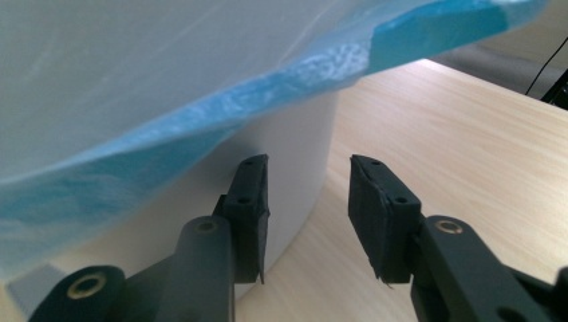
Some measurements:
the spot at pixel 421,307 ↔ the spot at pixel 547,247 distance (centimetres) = 19.8
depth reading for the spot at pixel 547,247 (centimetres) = 19.7
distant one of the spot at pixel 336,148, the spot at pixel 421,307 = spot at pixel 336,148
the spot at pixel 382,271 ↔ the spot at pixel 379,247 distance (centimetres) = 0.7
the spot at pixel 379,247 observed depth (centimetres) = 8.0
